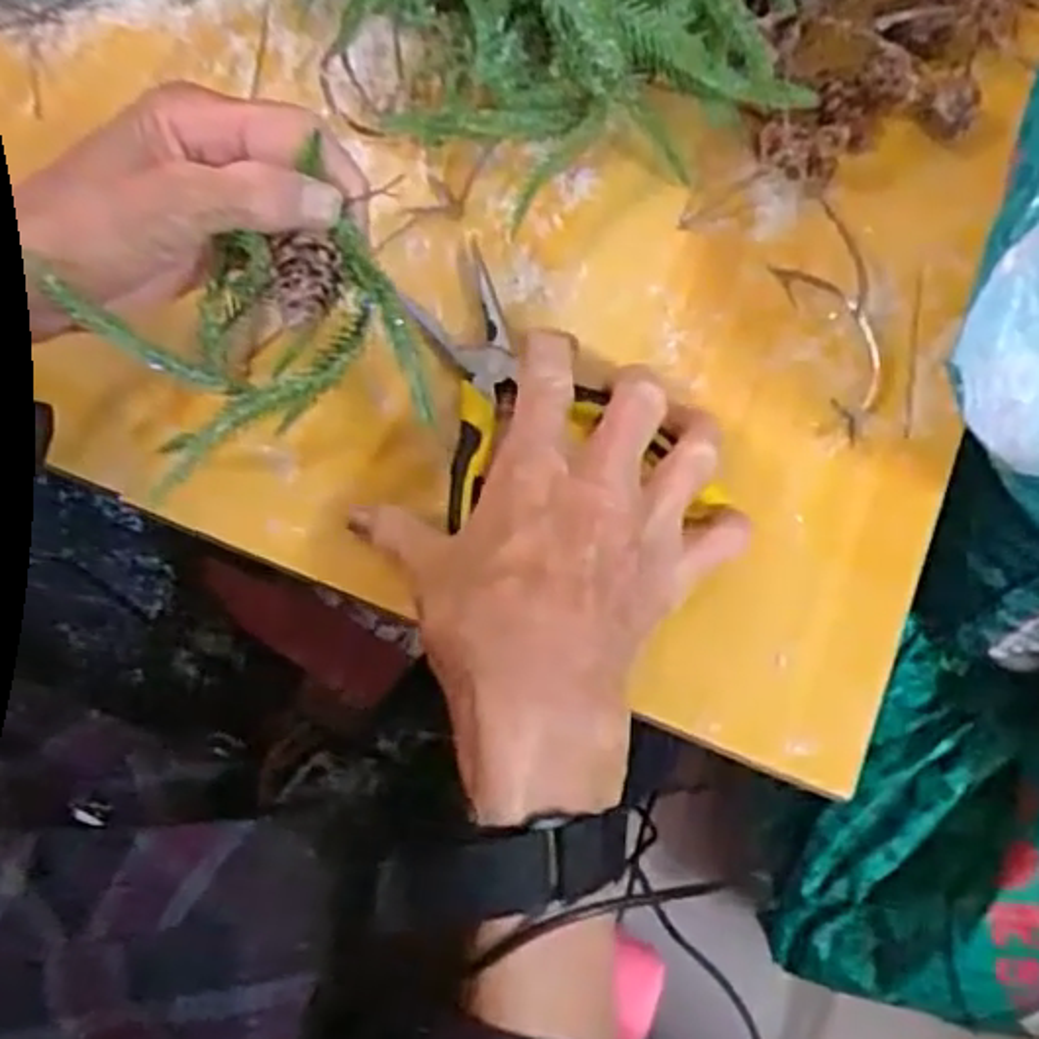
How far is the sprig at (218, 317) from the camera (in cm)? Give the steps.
Edge pixels: (69, 320), (368, 243)
Physical size ≈ 10.3 cm
Size in pixels = √((368 − 69)² + (320 − 243)²) = 309 px
Focal length ≈ 1100 px
Depth = focal length × physical size / size in pixels = 1100 × 10.3 / 309 = 36.7 cm
